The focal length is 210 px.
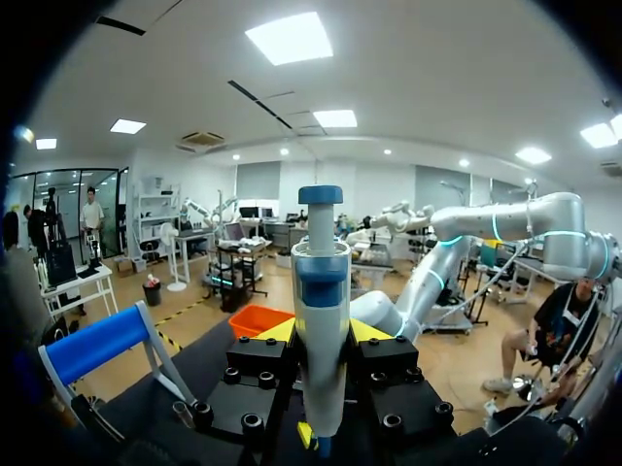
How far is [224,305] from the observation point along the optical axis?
7.069 ft

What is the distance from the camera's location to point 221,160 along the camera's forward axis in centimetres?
502.5

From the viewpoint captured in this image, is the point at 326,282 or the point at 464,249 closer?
the point at 326,282

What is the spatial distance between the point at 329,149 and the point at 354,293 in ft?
10.431

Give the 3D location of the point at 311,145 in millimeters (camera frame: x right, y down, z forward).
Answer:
(-204, -2044, 3961)

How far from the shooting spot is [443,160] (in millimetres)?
3809

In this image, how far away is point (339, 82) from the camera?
175.0cm

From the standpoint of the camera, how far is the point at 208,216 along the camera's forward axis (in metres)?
2.561

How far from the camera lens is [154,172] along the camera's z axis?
3256mm

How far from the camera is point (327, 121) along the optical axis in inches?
111.32

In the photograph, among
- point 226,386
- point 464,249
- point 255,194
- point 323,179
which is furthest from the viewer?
point 255,194

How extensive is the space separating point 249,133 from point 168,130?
159.8 centimetres

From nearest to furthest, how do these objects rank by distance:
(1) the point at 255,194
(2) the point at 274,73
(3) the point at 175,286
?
(2) the point at 274,73 < (3) the point at 175,286 < (1) the point at 255,194

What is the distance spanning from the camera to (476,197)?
4.368 meters

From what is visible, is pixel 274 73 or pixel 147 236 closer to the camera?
pixel 274 73

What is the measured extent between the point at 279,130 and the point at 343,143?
127.5cm

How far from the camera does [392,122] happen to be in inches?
105.83

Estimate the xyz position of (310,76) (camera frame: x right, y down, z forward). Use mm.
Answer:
(-114, -1763, 1649)

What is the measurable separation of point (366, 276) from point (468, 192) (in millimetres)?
4015

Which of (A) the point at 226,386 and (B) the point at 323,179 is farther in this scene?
(B) the point at 323,179

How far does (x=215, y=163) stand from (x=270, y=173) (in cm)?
169.9

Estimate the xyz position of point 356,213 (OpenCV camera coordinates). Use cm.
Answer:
(88.9, -76.5, 517.7)

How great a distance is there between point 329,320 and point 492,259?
8.797 feet
